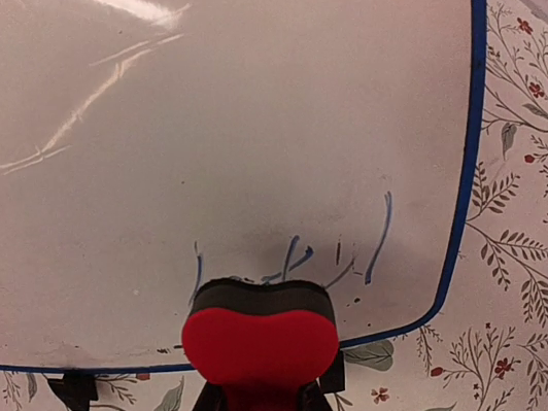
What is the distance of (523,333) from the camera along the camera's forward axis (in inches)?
7.24

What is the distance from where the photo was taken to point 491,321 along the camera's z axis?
18.7 centimetres

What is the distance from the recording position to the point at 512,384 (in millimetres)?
176

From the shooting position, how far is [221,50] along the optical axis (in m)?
0.103

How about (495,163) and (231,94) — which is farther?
(495,163)

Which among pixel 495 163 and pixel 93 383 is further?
pixel 495 163

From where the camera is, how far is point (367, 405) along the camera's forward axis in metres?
0.179

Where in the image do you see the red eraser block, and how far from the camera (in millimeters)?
(257, 342), 79 millimeters

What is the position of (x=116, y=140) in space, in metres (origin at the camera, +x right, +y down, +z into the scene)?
(-0.055, -0.023, 0.114)

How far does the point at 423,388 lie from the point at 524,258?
110 millimetres

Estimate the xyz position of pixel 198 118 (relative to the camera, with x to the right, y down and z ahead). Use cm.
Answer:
(-2.5, -2.9, 11.4)

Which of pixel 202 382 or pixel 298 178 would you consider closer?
pixel 298 178

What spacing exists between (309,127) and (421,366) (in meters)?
0.158

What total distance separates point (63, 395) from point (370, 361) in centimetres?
18.1

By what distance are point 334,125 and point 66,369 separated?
20.9cm

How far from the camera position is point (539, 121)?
8.60 inches

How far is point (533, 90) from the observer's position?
22.5cm

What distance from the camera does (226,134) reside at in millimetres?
118
